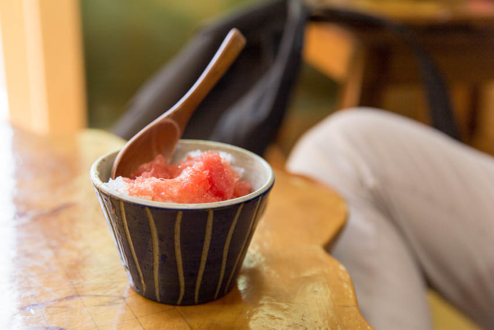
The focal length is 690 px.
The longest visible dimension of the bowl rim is 112 millimeters.
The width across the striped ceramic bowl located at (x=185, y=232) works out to 103 millimeters.
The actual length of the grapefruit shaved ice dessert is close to 94 millimeters.
